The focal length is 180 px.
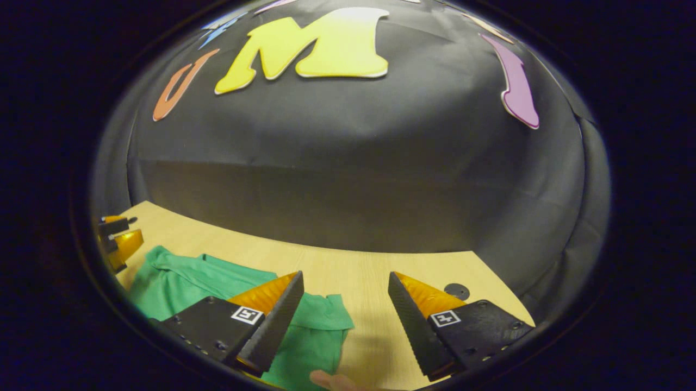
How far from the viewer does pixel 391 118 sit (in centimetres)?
24.4

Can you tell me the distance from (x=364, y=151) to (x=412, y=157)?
0.08 metres

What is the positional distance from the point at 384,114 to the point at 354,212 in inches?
8.01

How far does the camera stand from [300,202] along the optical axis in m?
0.33

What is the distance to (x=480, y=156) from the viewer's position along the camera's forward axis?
0.833ft

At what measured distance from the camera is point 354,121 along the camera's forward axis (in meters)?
0.25

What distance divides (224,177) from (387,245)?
0.39 meters

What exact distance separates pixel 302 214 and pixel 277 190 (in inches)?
2.83

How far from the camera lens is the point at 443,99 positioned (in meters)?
0.21

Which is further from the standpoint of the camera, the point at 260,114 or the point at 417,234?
the point at 417,234

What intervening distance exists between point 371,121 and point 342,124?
1.85 inches

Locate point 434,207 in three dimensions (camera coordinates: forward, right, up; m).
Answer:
(0.314, 0.170, 0.012)

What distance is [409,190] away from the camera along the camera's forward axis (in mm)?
300

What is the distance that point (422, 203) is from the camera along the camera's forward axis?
0.31m

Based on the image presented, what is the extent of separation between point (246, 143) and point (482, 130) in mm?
449

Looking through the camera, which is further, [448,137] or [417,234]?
[417,234]

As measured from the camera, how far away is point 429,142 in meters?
0.26

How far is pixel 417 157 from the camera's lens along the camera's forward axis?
0.885ft

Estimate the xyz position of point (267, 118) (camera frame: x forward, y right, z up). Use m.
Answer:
(0.252, -0.137, 0.188)

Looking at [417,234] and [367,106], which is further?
[417,234]

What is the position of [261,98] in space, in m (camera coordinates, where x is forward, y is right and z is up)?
(0.232, -0.152, 0.234)
